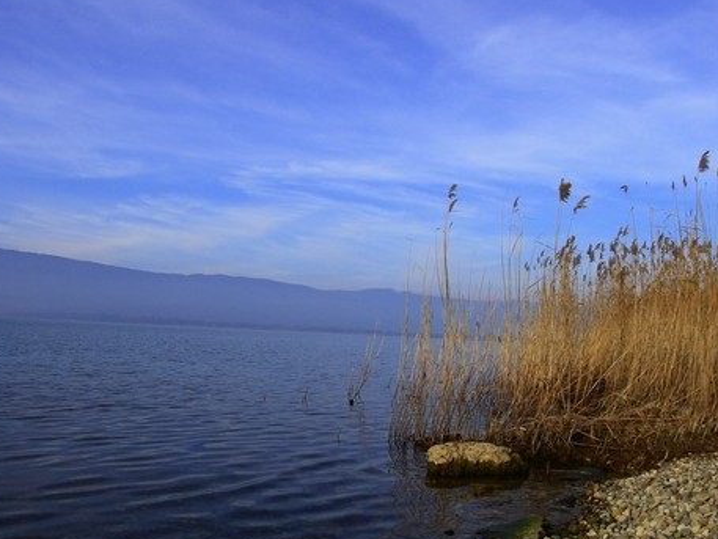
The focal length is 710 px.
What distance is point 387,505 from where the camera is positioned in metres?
6.91

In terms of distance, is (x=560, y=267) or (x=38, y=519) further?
(x=560, y=267)

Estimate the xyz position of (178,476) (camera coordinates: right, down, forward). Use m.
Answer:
(-2.00, 2.33, 7.76)

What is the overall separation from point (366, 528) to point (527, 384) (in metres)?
4.22

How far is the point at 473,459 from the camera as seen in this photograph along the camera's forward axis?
811cm

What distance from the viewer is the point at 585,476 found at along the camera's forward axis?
26.7ft

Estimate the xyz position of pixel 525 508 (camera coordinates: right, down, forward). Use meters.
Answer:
(1.67, 2.39, 6.79)

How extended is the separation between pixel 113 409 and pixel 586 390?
26.8 ft

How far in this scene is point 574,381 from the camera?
9.64m

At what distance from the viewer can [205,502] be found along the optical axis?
6792 millimetres

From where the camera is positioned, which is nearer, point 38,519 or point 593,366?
point 38,519

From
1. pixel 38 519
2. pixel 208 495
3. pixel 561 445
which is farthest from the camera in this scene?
pixel 561 445

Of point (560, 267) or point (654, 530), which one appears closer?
point (654, 530)

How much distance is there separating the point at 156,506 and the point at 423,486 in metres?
2.91

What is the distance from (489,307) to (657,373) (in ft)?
7.94

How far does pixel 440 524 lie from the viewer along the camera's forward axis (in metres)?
6.28

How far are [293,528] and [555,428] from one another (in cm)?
452

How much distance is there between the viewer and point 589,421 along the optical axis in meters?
9.25

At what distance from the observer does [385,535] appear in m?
5.93

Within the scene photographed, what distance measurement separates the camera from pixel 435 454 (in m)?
8.26

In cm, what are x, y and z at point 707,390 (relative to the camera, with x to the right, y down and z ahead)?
(445, 156, 875)

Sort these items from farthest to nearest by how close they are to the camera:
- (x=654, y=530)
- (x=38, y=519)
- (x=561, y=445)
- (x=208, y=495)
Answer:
1. (x=561, y=445)
2. (x=208, y=495)
3. (x=38, y=519)
4. (x=654, y=530)

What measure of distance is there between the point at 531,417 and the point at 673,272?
279 centimetres
